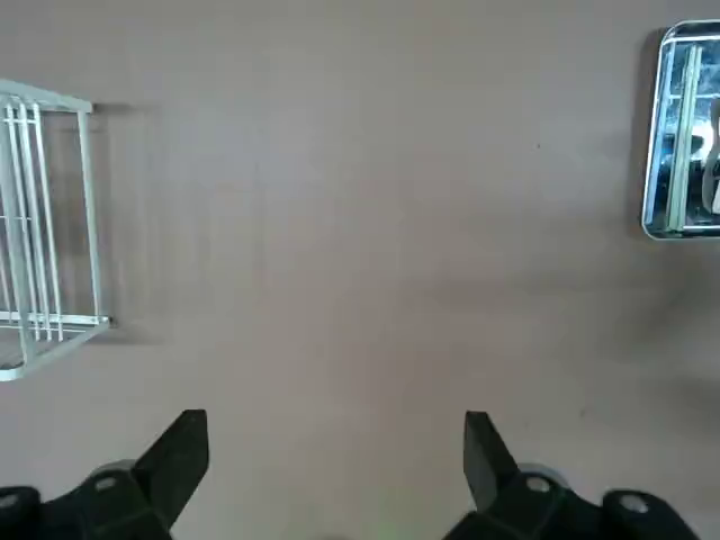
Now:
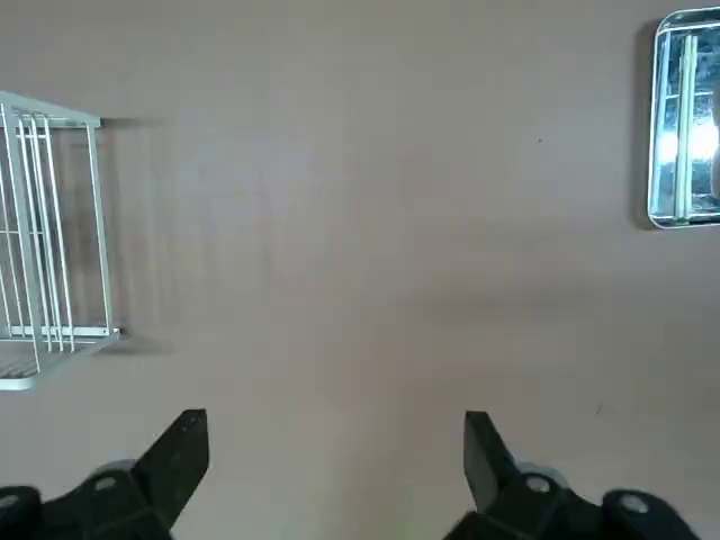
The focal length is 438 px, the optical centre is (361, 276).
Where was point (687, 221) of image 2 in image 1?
[681, 233]
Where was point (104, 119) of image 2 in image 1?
[96, 105]
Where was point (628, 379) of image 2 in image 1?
[612, 385]
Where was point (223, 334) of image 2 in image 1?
[213, 327]
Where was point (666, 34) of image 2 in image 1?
[671, 44]
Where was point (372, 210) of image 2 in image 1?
[368, 209]
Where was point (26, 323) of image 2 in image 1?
[13, 309]
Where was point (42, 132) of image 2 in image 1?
[31, 116]
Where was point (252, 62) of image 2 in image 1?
[251, 52]
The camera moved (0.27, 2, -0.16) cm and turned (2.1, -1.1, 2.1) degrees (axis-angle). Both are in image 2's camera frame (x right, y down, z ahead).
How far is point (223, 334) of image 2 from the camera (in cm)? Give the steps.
Match in image 1: (213, 327)
Lens distortion: small
Without the rotation = (213, 327) rotated by (-2.1, 1.1, -2.1) degrees = (224, 348)
Disparity in y = 348 − 334 = 14 px
Pixels from centre = 348 − 276 = 72 px
Depth = (focal length × move down − pixels from centre × move ahead) ÷ disparity = (438 × 2 − 72 × (-0.16)) ÷ 14 = (876 − (-11.52)) ÷ 14 = 887.52 ÷ 14 = 63.4 cm
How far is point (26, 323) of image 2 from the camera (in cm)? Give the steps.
Match in image 1: (13, 309)
Lens distortion: small
Without the rotation = (13, 309) rotated by (-2.1, 1.1, -2.1) degrees = (27, 337)
Disparity in y = 337 − 323 = 14 px
Pixels from centre = 337 − 276 = 61 px
Depth = (focal length × move down − pixels from centre × move ahead) ÷ disparity = (438 × 2 − 61 × (-0.16)) ÷ 14 = (876 − (-9.76)) ÷ 14 = 885.76 ÷ 14 = 63.3 cm
